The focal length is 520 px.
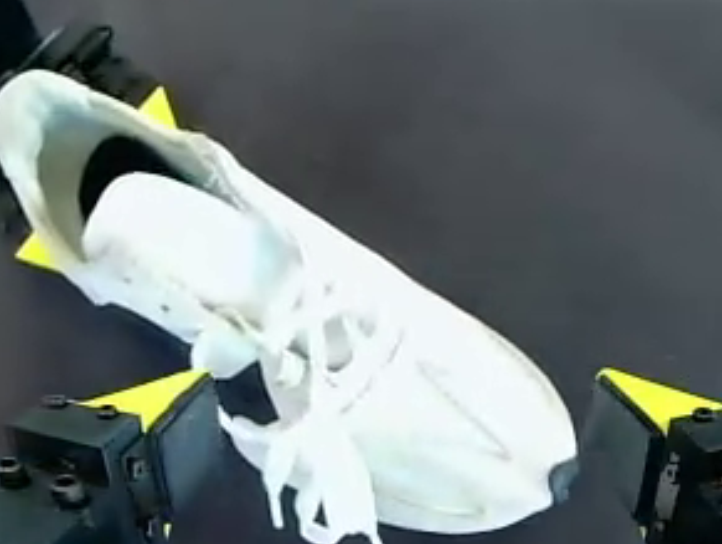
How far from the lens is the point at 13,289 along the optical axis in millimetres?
277

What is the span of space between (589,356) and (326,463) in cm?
15.1

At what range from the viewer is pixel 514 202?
276mm

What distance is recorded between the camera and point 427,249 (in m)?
0.271

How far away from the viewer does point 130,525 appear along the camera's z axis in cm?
7.6

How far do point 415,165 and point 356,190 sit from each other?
0.036 metres

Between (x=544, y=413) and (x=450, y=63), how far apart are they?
21.9 cm

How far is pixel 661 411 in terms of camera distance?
8.3 centimetres

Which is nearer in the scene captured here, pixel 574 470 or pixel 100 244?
pixel 100 244

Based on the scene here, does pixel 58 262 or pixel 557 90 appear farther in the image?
pixel 557 90

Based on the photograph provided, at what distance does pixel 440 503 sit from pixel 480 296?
0.112 metres

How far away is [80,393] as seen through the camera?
0.846ft

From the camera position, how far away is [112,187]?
161 mm

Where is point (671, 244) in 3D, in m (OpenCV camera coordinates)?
(0.177, -0.010, 0.263)

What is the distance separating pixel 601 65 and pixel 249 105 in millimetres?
231

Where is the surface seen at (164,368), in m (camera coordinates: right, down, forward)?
(-0.103, 0.053, 0.260)

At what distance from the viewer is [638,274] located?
26.0 cm

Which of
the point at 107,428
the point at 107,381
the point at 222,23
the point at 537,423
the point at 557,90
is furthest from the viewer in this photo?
the point at 222,23

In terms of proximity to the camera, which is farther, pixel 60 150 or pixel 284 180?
pixel 284 180

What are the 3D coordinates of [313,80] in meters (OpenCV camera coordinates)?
(-0.030, -0.116, 0.305)

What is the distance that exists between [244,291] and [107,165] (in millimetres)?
130

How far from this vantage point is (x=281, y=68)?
0.309 m

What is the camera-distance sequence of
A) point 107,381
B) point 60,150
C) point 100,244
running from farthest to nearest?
point 107,381 > point 60,150 > point 100,244
